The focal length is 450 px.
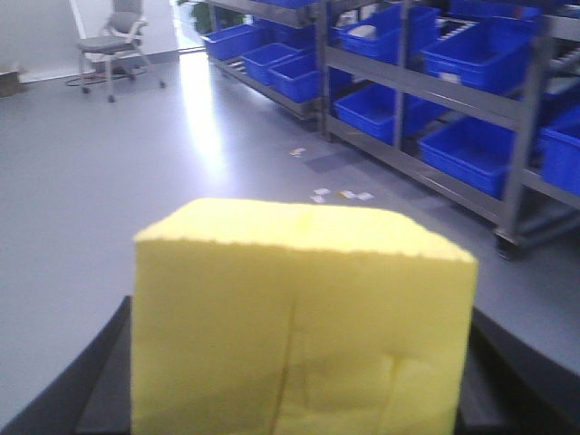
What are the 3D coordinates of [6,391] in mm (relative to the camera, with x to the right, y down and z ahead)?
(-848, 567, 1331)

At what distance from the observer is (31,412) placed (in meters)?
0.074

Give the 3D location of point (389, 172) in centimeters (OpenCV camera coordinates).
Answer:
(50.3, -14.9, 233.0)

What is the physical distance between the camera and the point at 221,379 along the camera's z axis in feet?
0.270

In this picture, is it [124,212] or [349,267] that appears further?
[124,212]

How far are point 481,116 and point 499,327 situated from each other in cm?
172.9

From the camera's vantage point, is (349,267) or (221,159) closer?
(349,267)

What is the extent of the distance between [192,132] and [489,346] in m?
3.027

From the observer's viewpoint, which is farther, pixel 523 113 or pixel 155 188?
pixel 155 188

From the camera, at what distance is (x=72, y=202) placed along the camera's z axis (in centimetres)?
228.0

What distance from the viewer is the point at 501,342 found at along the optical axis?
0.091m

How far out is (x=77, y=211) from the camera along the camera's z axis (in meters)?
2.198

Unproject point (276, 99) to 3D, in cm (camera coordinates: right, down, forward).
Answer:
(-9.9, -66.2, 290.8)

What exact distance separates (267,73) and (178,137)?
0.717 metres

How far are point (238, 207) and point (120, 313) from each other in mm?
49

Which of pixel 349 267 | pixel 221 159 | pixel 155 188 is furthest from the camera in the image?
pixel 221 159

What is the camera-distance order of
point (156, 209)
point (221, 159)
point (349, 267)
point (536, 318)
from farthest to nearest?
1. point (221, 159)
2. point (156, 209)
3. point (536, 318)
4. point (349, 267)

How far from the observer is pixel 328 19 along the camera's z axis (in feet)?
7.807

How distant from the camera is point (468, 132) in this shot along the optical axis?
2.079 m

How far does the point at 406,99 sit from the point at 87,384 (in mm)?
2090

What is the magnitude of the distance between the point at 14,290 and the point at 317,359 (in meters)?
1.974

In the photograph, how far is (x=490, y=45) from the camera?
195.5cm

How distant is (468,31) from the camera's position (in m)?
1.891
